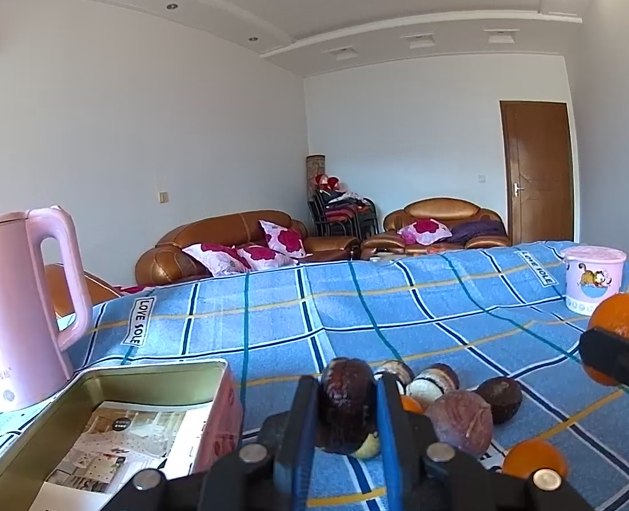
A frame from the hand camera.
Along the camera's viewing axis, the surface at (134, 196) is 2461 millimeters out.
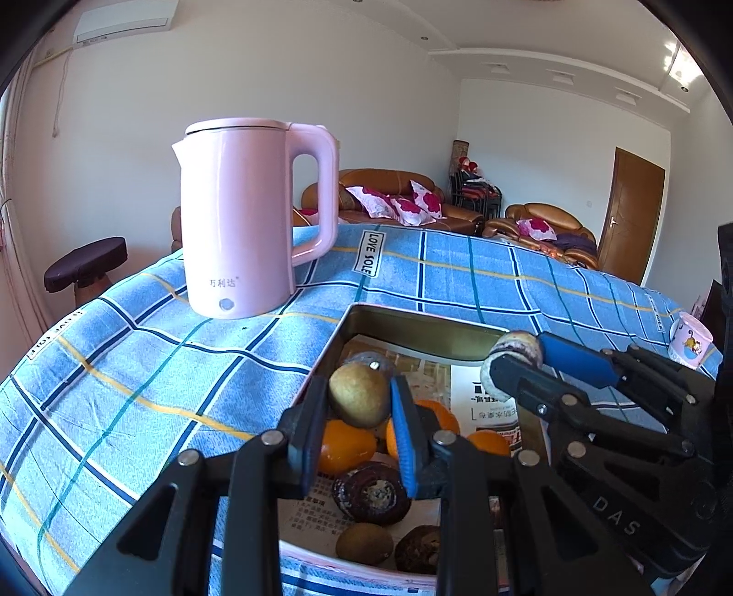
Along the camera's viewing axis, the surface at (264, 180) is 252 millimeters out.
